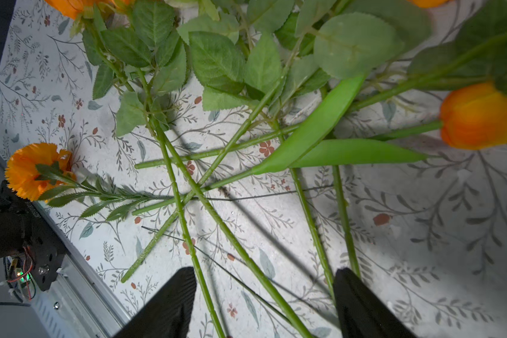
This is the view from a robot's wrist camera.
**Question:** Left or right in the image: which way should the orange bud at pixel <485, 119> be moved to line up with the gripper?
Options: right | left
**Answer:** left

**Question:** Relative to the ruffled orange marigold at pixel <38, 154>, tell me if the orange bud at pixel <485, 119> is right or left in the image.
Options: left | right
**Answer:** right

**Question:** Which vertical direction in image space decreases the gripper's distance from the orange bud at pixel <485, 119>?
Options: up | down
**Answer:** up

